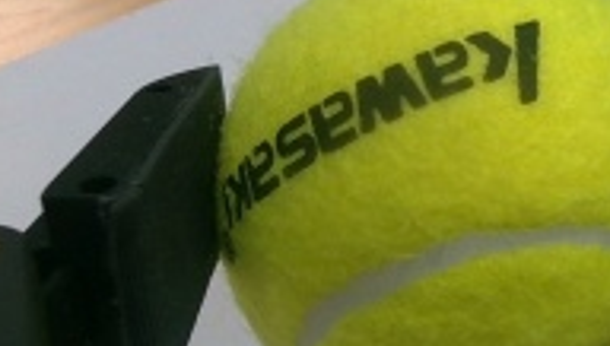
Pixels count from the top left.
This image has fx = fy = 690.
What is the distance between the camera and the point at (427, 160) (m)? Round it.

0.08m

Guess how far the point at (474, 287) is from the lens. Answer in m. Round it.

0.08m

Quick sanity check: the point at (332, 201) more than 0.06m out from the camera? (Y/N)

Y

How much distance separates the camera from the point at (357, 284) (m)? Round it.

0.08m

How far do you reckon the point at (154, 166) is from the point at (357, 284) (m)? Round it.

0.03m

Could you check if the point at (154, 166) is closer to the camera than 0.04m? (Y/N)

N

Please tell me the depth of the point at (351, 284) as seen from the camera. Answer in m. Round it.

0.08m

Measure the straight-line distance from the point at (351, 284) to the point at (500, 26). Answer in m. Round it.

0.04m

